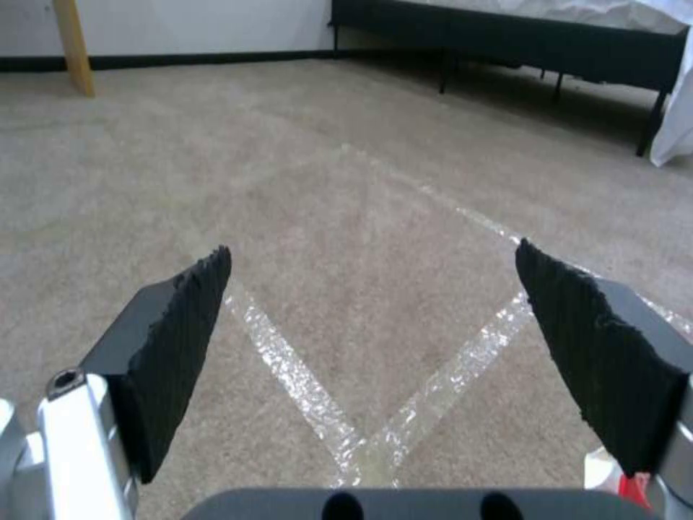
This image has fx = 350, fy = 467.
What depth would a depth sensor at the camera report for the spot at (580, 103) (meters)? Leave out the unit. 2.08
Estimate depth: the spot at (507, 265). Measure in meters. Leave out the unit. 0.72
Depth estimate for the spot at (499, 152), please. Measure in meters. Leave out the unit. 1.28
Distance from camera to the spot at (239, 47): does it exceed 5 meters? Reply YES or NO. NO
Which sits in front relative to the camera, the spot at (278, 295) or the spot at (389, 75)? spot at (278, 295)
